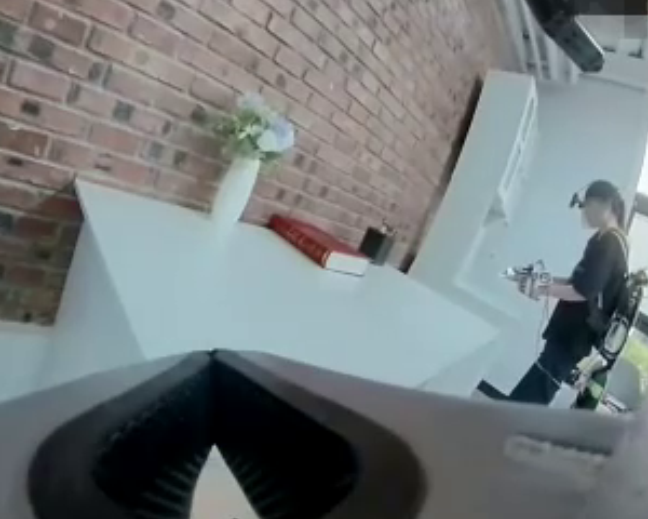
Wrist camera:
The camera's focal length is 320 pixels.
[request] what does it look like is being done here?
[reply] it looks like the person in the background is using handheld gear, maybe to control the robot gripper near the counter.
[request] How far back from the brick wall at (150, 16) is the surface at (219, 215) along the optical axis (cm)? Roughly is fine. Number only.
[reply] 28
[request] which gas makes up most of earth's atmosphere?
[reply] nitrogen
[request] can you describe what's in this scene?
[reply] a tilted view shows a white counter against a brick wall, with a white vase of flowers, a thick red book and a small dark object on it. on the right, a person in dark clothes wearing a cap and a backpack-like rig is holding a device. part of a gripper fills the bottom of the frame.
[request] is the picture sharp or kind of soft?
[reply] kind of soft and a bit blurry
